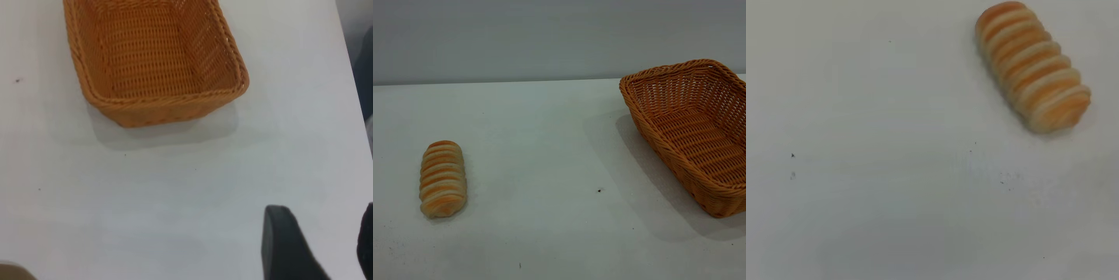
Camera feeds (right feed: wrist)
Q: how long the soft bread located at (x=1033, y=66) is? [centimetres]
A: I'd say 14.3 centimetres.
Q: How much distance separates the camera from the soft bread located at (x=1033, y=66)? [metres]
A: 0.485 metres or so.
